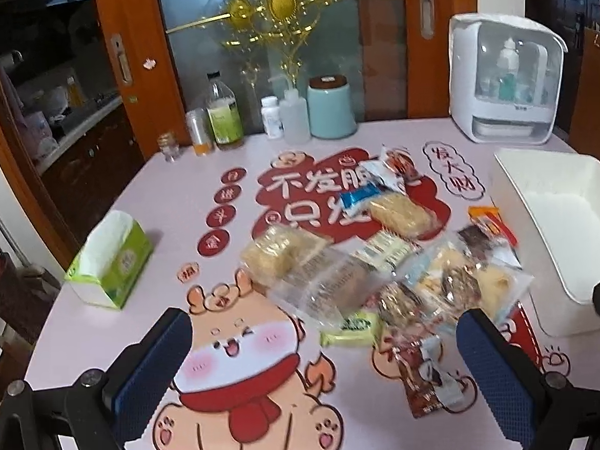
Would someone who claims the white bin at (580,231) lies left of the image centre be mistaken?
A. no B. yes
B. yes
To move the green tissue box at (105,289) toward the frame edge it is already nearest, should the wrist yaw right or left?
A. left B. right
B. right
